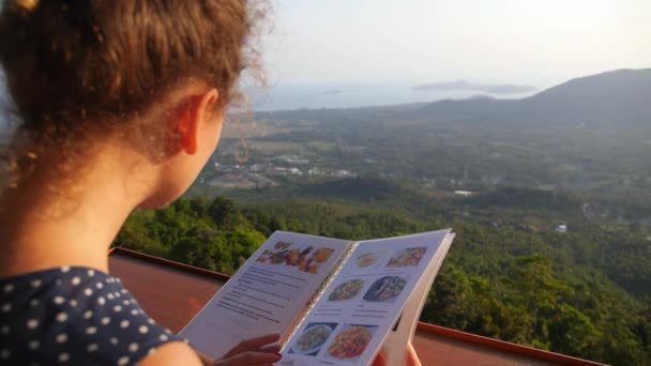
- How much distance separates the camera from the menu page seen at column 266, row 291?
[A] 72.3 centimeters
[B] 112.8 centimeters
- B
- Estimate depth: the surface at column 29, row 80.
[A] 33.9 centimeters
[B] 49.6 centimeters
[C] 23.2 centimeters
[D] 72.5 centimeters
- D
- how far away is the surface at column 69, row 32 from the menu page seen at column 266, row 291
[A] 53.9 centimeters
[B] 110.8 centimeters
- A
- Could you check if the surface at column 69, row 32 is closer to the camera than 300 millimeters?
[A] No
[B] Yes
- A
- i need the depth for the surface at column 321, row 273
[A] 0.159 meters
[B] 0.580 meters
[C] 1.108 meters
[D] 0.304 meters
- C
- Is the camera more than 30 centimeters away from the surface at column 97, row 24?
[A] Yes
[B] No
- A
